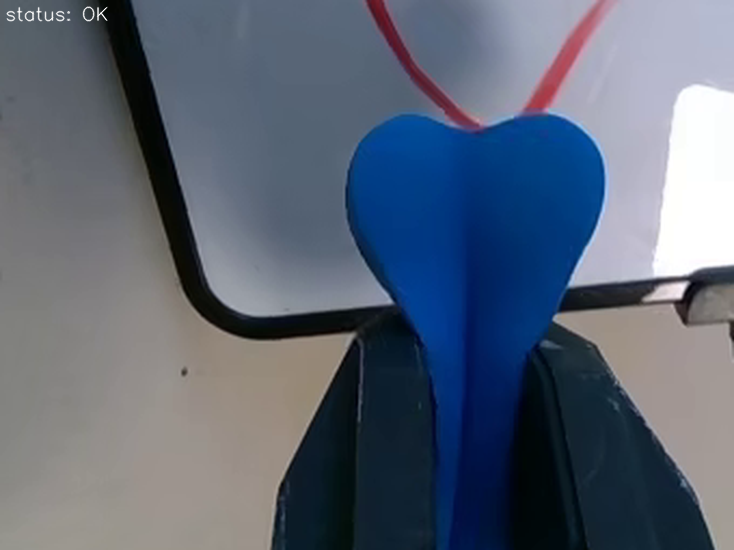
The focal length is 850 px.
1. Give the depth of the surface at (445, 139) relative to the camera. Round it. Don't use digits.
Eleven centimetres.
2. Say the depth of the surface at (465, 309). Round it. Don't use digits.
Ten centimetres.
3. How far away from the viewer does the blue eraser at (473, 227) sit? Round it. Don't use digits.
Ten centimetres.
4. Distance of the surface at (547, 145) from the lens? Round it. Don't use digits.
Ten centimetres.
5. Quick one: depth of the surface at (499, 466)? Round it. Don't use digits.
Ten centimetres.
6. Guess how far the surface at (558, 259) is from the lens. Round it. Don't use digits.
Ten centimetres.
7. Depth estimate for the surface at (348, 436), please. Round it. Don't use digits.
Nine centimetres.
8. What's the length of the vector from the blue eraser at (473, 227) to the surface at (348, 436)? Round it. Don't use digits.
Three centimetres.
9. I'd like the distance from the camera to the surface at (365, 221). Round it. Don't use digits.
Ten centimetres.
